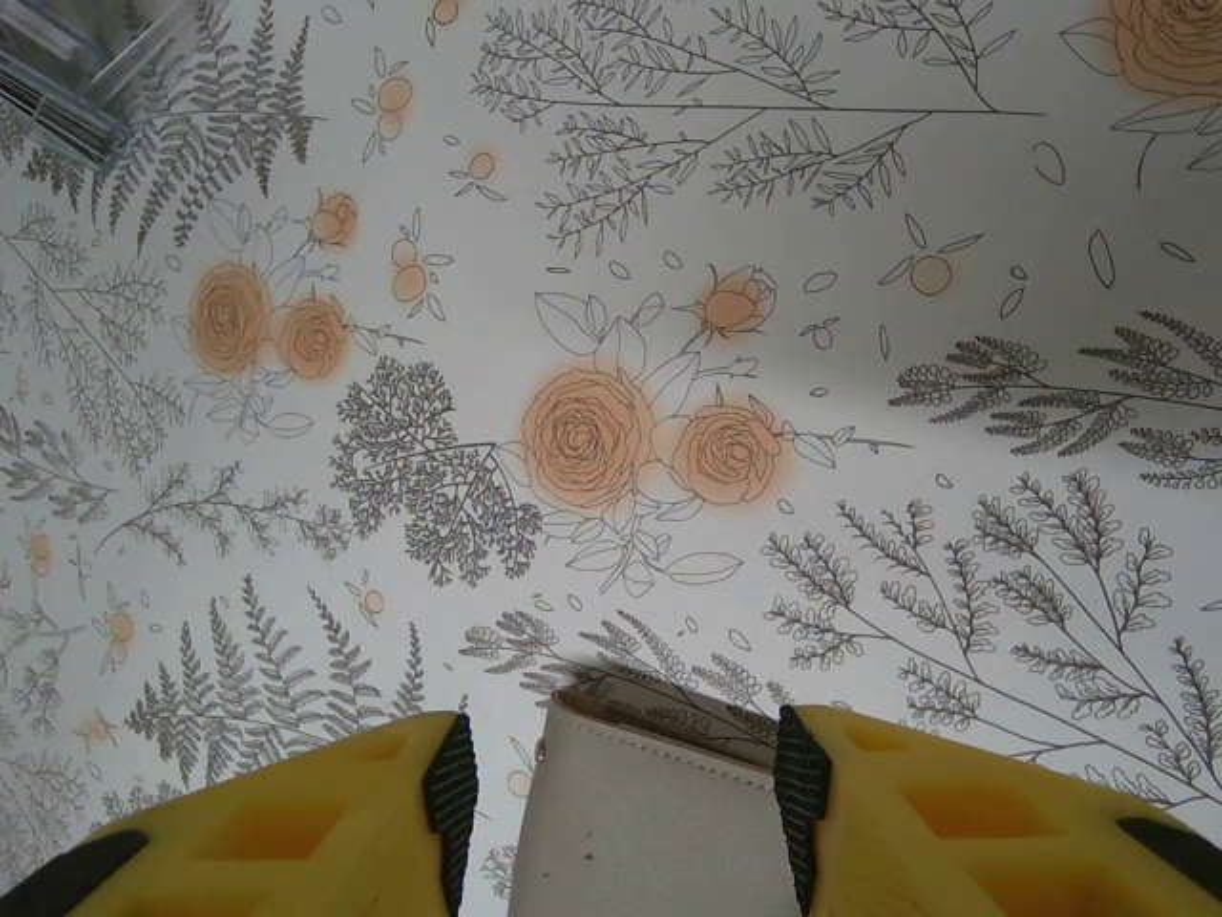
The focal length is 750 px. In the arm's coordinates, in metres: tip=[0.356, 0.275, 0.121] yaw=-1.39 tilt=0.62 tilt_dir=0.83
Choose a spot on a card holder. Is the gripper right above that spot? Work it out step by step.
Card holder: at (650, 822)
Where the gripper would land: (785, 613)
Offset right in the picture: about -0.033 m
Offset up in the picture: about -0.053 m
Picture right, in the arm's axes = (cos(yaw), sin(yaw)) = (cos(-1.39), sin(-1.39)) = (0.180, -0.984)
Picture up, in the arm's axes = (-sin(yaw), cos(yaw)) = (0.984, 0.180)
Move = offset right * picture right + offset up * picture up = -0.033 * (0.180, -0.984) + (-0.053) * (0.984, 0.180) = (-0.058, 0.023) m
Goal = tip + move = (0.356, 0.275) + (-0.058, 0.023) = (0.298, 0.298) m
Distance to move = sqrt((-0.058)^2 + 0.023^2) = 0.062 m
Lined up (within 0.02 m)? 0.062 >= 0.02, so no
